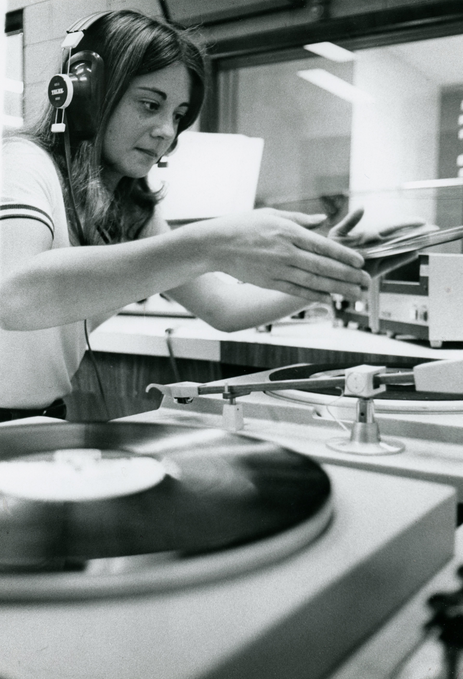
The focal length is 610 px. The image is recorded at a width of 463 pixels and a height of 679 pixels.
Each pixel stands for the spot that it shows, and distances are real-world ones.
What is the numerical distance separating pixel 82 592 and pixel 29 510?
96 mm

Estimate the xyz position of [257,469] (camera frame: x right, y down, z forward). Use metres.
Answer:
(0.02, 0.10, 0.48)

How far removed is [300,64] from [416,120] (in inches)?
6.3

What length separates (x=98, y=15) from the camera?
733 mm

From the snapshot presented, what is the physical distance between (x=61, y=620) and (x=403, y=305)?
124 centimetres

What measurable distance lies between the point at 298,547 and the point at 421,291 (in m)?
1.06

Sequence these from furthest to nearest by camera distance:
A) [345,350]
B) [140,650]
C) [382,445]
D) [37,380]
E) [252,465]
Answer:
[345,350] → [37,380] → [382,445] → [252,465] → [140,650]

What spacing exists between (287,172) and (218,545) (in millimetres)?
576

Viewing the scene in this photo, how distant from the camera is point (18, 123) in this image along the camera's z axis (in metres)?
0.77

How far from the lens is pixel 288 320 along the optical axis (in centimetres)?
142

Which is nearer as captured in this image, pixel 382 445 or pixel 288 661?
pixel 288 661

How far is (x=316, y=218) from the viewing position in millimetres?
785

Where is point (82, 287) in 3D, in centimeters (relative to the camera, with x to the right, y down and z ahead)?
(-16, -6, 67)

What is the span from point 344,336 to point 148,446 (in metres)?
0.93

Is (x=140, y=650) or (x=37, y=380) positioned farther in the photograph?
(x=37, y=380)

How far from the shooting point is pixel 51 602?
33cm

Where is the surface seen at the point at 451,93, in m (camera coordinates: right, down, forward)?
(0.27, -0.30, 0.74)

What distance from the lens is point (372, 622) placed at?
41 centimetres

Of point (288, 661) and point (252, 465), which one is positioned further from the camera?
point (252, 465)

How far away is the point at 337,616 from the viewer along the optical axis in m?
0.36

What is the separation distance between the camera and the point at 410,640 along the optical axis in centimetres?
41

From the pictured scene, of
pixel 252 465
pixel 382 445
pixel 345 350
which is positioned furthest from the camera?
pixel 345 350

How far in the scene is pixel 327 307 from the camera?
4.87ft
